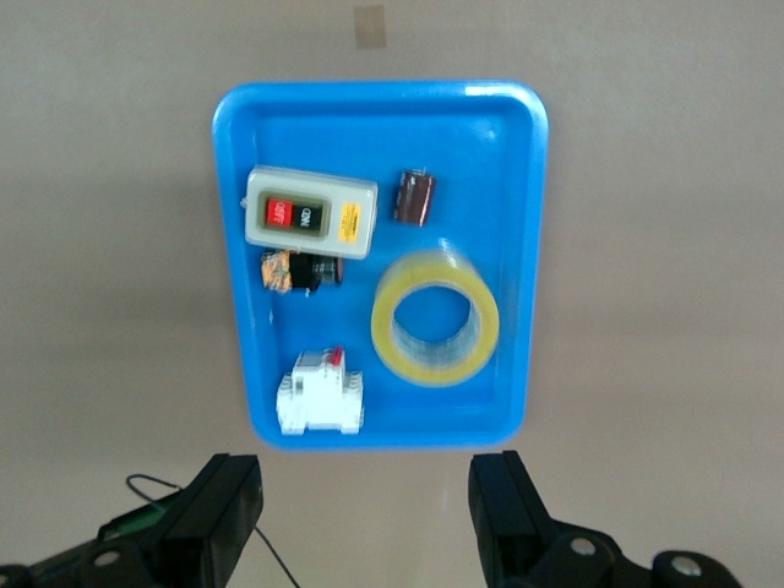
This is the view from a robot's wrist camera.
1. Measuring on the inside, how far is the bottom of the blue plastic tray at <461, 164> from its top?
29 millimetres
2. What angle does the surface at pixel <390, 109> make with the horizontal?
58 deg
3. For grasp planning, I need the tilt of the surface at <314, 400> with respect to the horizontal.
3 deg
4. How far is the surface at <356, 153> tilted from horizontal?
0 deg
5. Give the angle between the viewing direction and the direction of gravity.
19 deg
